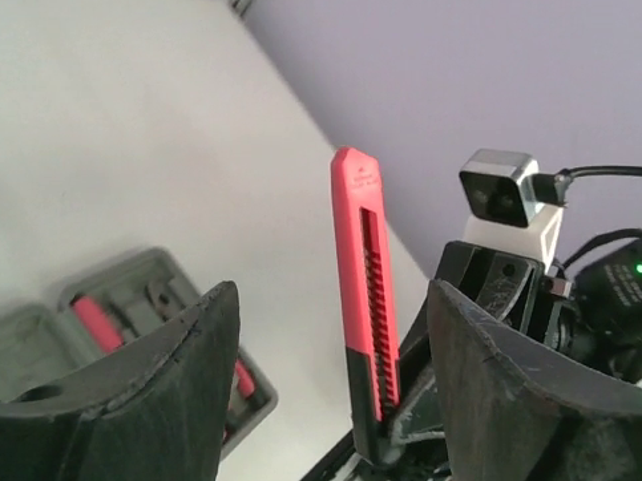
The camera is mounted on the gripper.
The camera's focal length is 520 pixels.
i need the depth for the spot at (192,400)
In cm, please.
around 10.1 cm
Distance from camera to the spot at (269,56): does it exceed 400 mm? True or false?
true
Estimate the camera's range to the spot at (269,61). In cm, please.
around 91.0 cm
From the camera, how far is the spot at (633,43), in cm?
around 64.4 cm
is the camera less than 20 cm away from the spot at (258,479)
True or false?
false
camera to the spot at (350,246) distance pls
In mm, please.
around 221 mm
